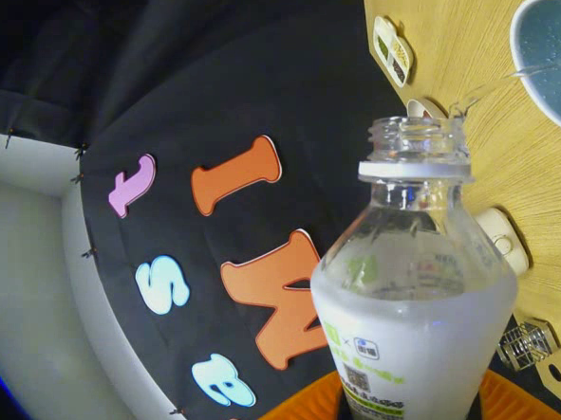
the bottle seen at (412, 310) / the spot at (255, 106) distance	90.0cm
estimated depth of the bottle seen at (412, 310)	6.2cm
depth at the spot at (368, 52)	75.0cm
the spot at (368, 52) to the spot at (234, 215) dist	62.5cm
